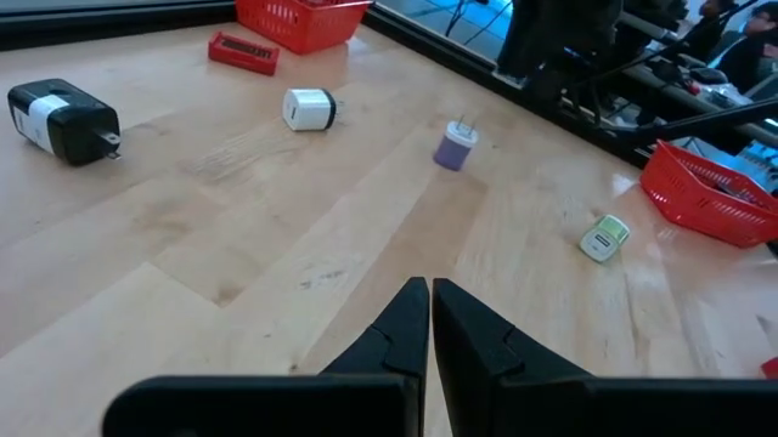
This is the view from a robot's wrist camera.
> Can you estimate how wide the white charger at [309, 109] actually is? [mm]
Roughly 44 mm
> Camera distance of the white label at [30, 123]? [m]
Roughly 0.207 m
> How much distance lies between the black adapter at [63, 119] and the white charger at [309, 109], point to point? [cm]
Roughly 15.8 cm
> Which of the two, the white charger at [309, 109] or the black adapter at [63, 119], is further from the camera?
The white charger
